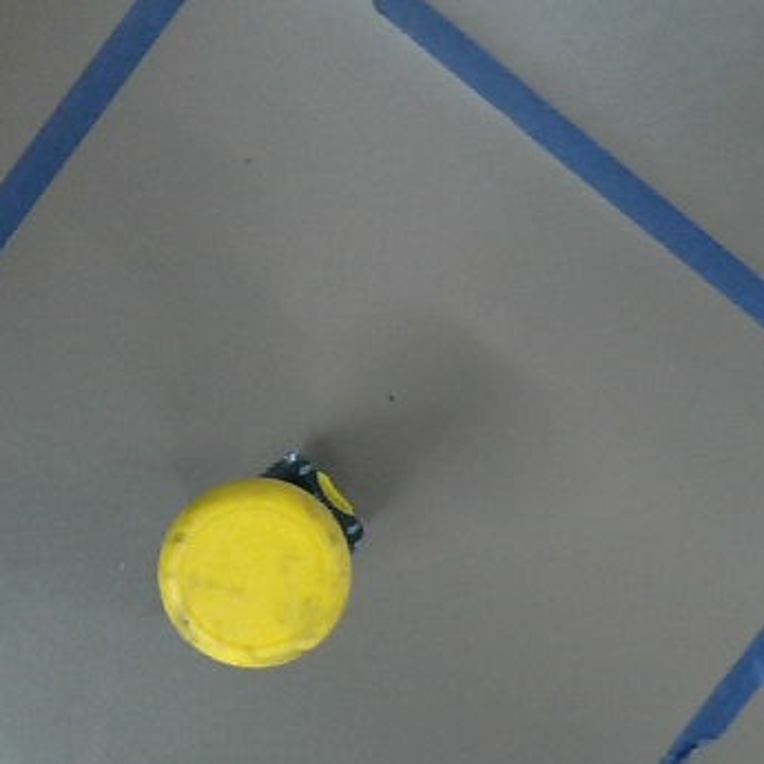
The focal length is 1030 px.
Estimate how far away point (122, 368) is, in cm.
27.8
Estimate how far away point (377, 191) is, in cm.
27.7
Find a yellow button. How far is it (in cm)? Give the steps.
Position in the image: (257, 568)
Edges: (169, 616), (339, 531)
Size in pixels = sqrt((339 - 169)**2 + (616 - 531)**2) = 190 px
Real size ~ 3.8 cm
Distance from the camera = focal length * real size / size in pixels = 1030 * 3.8 / 190 = 20.6 cm
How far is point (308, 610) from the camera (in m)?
0.208
